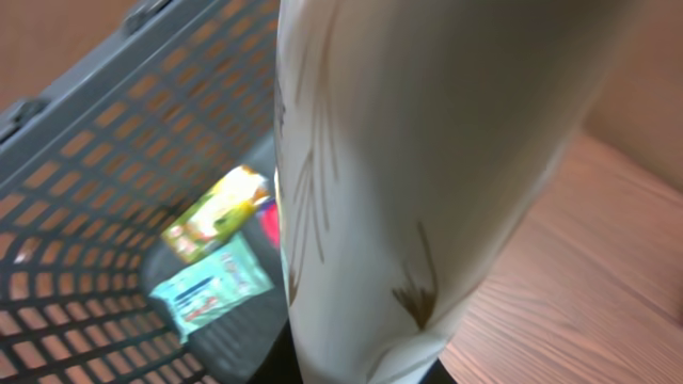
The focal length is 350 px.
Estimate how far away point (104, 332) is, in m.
0.34
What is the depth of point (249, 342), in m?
0.44
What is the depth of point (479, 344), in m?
0.46
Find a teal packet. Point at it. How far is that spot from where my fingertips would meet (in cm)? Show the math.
Where the fingertips would meet: pixel (339, 315), depth ~ 9.5 cm
Teal packet: pixel (224, 278), depth ~ 43.6 cm
Forward = object depth - fingertip depth = 43.6 - 9.5 = 34.1 cm
Right of the fingertips ~ -14.8 cm
Down from the fingertips ~ 7.4 cm
Distance = sqrt(forward**2 + right**2 + down**2) = sqrt(34.1**2 + (-14.8)**2 + 7.4**2) = 37.9 cm
